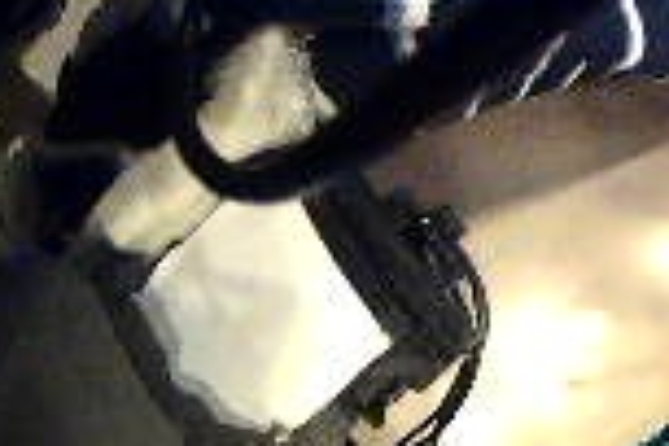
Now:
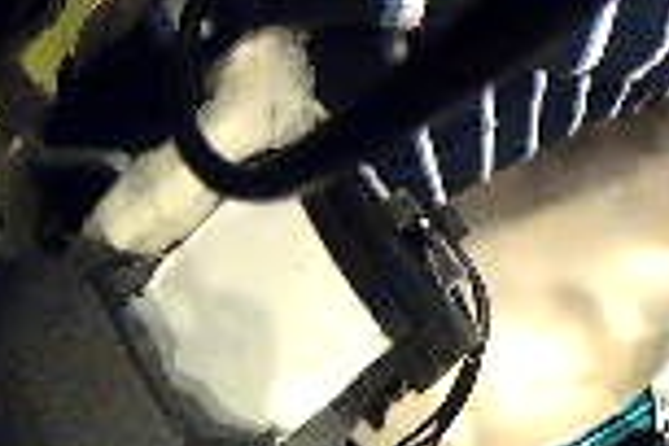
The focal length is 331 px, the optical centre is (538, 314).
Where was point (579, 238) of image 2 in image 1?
[640, 185]
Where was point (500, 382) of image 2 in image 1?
[532, 385]
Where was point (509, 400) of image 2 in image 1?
[543, 408]
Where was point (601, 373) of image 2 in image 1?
[661, 371]
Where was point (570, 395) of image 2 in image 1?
[622, 400]
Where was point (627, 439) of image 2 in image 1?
out of view
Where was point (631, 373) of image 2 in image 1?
out of view
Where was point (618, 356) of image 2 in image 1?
out of view
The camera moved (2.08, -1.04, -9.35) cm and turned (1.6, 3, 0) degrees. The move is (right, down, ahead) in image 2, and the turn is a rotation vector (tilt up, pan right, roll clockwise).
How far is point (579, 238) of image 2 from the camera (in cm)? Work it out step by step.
Match in image 1: (640, 185)
Lens distortion: too large to triangulate
Depth by eye: about 32.3 cm
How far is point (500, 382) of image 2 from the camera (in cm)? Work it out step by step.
Match in image 1: (532, 385)
Lens distortion: small
With the camera's turn undone = (532, 385) rotated by (-1.6, -3, 0) degrees = (515, 395)
Disparity in x = 515 - 500 = 15 px
Pixels from centre = 515 - 538 = -23 px
Depth = (focal length * move right - pixels from centre * move ahead) / disparity = (331 * 2.08 - (-23) * (-9.35)) / 15 = (688.48 - 215.05) / 15 = 473.43 / 15 = 31.6 cm
